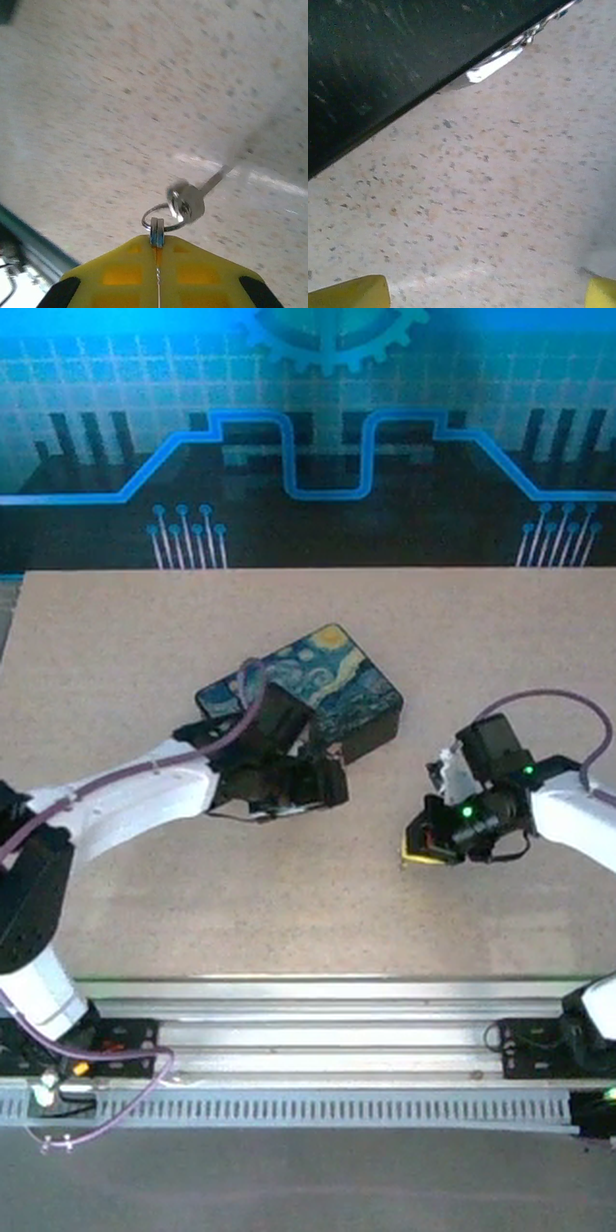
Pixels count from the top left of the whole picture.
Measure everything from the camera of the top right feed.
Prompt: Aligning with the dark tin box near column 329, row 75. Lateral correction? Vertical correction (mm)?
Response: Move 30 mm to the left and 64 mm up to align with the dark tin box near column 329, row 75.

